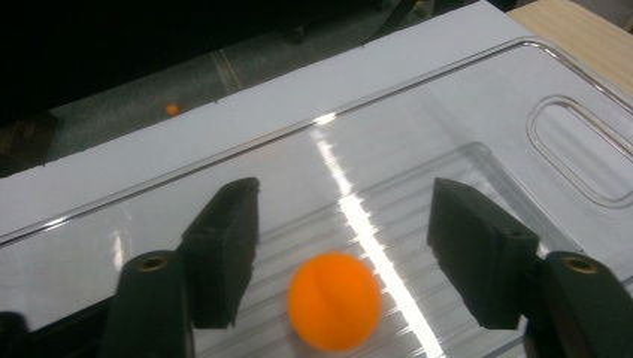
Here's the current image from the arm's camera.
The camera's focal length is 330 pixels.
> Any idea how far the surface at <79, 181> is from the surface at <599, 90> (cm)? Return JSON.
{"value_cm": 29.1}
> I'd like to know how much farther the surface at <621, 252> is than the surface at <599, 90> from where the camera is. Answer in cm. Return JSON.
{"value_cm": 3.3}
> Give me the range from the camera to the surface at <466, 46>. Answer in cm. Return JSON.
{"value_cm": 25.9}
